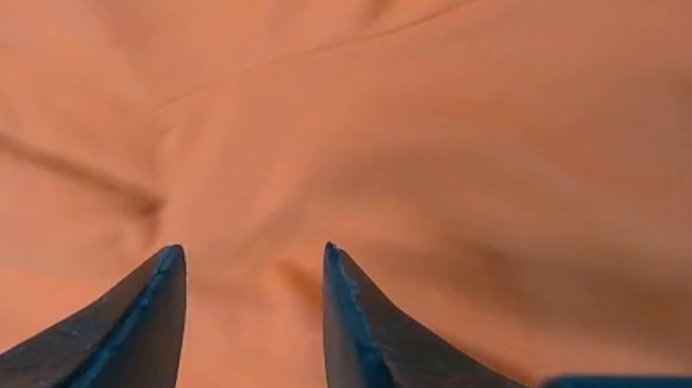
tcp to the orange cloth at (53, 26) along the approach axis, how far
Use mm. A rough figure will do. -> 110 mm
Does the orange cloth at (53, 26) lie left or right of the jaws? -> left
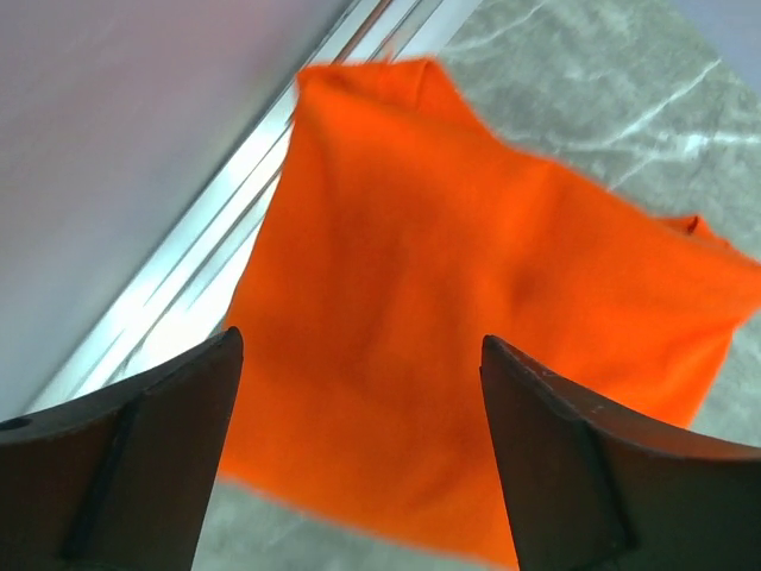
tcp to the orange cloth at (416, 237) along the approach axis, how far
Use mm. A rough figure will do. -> 81 mm
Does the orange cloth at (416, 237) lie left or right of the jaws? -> right
